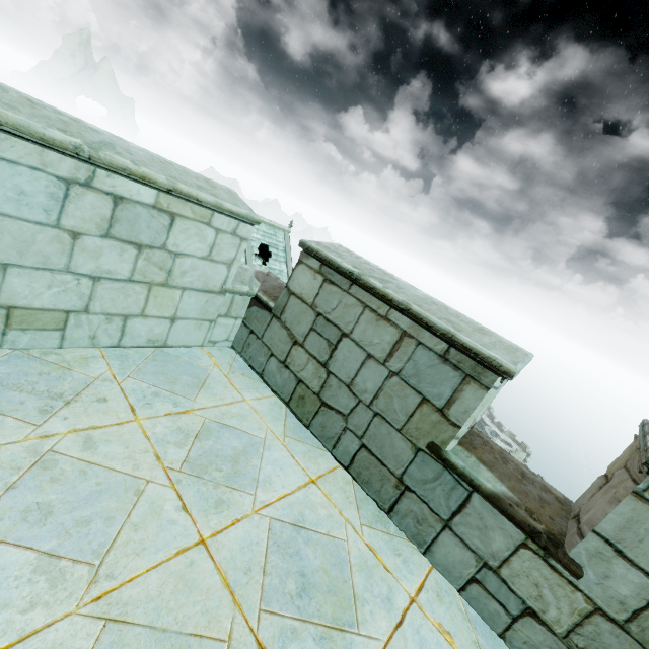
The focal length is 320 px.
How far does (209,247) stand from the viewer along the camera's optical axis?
3.25 metres

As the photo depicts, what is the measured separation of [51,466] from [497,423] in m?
92.1

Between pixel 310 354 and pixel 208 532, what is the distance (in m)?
1.81

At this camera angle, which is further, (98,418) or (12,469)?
(98,418)

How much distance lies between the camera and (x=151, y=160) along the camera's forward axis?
2799mm

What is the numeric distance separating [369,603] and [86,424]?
225cm

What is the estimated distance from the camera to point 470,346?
2465 mm

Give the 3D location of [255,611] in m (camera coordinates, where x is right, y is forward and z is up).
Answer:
(-0.38, 1.75, -1.55)

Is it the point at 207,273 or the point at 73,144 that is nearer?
the point at 73,144

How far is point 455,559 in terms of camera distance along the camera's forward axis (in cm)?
248

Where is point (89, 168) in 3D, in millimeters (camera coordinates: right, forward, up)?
(-1659, 2293, 1100)

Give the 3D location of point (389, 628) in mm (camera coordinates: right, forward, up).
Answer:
(404, 2004, -1876)

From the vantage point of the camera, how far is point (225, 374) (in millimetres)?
3604

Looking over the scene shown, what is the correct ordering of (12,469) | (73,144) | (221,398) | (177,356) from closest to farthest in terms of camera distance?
(12,469), (73,144), (221,398), (177,356)

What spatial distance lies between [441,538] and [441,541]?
1cm

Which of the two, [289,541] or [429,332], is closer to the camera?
[289,541]

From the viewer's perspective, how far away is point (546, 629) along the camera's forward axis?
2.14 meters

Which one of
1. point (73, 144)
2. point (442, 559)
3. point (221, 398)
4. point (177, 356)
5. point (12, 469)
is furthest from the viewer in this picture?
point (177, 356)

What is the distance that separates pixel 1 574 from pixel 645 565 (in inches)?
131

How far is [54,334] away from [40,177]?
1247 millimetres

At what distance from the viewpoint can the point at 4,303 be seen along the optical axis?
2.38 meters

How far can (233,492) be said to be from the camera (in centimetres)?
234

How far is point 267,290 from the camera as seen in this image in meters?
4.14
